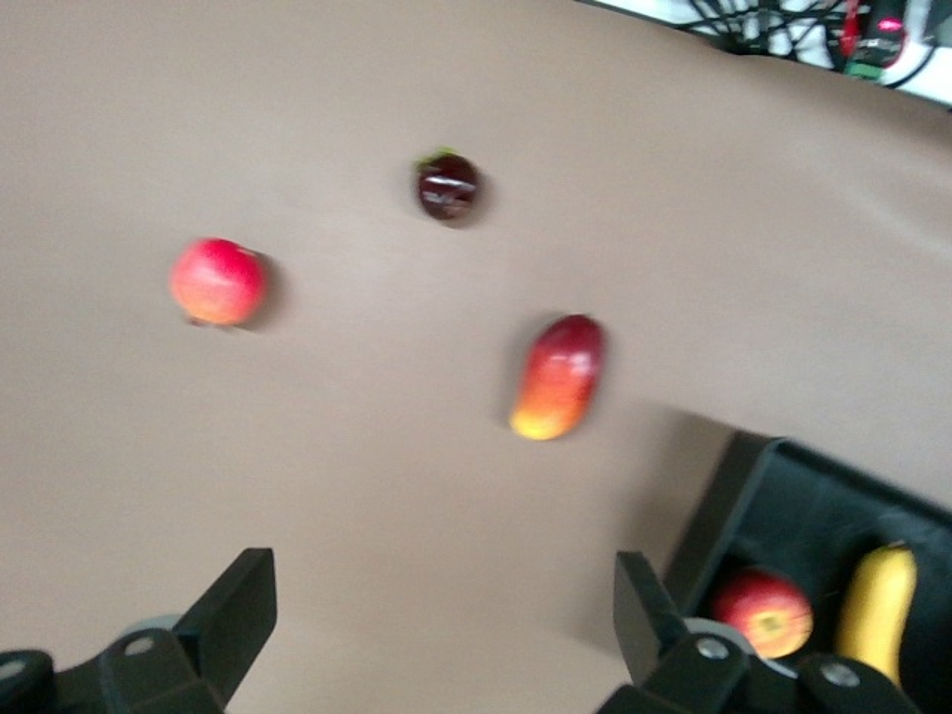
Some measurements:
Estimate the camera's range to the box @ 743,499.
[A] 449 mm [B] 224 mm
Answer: A
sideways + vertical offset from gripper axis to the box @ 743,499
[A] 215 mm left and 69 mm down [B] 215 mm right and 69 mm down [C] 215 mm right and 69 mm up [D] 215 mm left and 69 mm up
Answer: B
